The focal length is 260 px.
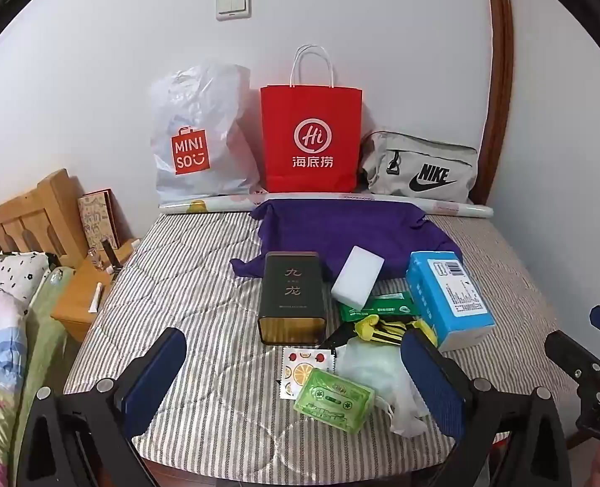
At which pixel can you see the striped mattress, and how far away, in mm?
[198, 300], 373 mm

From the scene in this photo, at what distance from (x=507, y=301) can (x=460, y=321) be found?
0.733 feet

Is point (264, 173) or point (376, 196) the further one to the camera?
point (264, 173)

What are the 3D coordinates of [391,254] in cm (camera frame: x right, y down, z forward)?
(17.1, 1.9, 45.8)

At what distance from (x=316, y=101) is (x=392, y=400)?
1.840ft

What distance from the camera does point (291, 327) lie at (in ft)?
0.954

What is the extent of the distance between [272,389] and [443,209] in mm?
573

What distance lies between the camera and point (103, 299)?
0.556 m

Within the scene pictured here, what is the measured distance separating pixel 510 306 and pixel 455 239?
21.2 cm

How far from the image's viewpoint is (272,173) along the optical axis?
612 millimetres

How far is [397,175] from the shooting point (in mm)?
589

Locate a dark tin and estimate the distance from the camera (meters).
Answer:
(291,296), 0.303 meters

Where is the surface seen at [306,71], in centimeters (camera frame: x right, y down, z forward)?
(2.0, -44.5, 55.6)

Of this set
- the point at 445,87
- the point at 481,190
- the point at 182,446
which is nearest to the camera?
the point at 182,446

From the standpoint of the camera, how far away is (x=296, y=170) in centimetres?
60.5

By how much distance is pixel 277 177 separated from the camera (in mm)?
619

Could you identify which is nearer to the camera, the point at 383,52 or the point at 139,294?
the point at 139,294

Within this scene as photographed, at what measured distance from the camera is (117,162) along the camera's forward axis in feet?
2.097

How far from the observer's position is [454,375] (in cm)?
6.7
